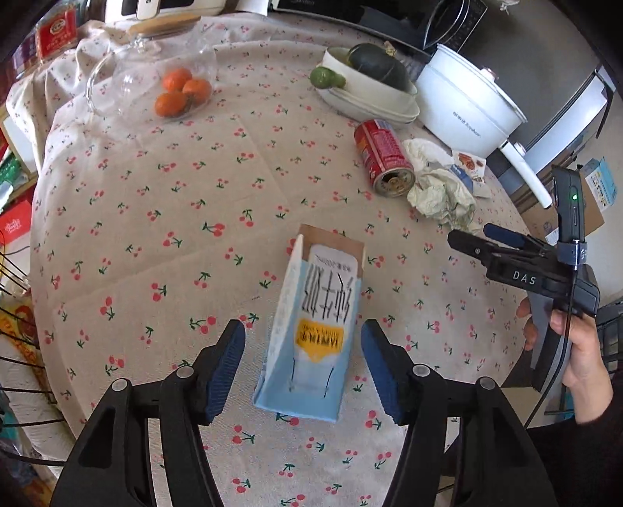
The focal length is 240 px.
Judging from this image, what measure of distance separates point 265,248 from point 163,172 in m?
0.125

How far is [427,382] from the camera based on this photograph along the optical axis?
0.216ft

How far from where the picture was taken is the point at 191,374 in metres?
0.068

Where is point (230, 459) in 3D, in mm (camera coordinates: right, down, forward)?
(-50, 132, 115)

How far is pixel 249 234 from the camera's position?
18.3 cm

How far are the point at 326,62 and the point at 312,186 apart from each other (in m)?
0.200

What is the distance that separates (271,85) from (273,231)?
26.1 cm

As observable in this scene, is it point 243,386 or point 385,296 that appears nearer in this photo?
point 243,386

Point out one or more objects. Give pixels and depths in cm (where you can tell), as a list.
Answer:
- light blue milk carton (311, 335)
- can (384, 155): 21.5 cm

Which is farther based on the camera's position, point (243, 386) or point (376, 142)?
point (376, 142)

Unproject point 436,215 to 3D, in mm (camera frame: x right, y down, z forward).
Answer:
(150, -54, 239)

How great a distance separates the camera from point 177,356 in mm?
135

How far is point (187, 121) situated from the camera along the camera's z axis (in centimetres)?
21.6

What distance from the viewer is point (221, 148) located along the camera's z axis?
211 millimetres

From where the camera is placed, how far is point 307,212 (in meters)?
0.207

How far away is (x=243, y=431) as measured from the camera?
4.98 inches

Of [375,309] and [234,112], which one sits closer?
[375,309]

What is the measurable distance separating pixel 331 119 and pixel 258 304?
258mm
